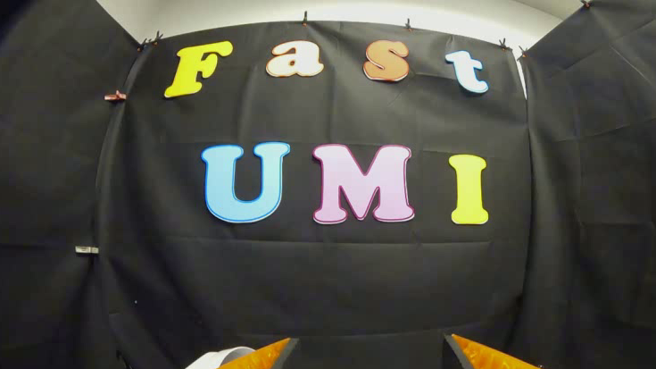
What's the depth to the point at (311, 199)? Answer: about 98.1 cm
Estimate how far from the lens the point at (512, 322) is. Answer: about 95.1 cm
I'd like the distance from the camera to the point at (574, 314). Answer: about 69.2 cm
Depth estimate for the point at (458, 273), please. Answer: about 95.7 cm
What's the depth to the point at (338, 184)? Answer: about 100.1 cm
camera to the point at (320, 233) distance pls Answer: about 95.5 cm
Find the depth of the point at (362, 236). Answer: about 96.3 cm
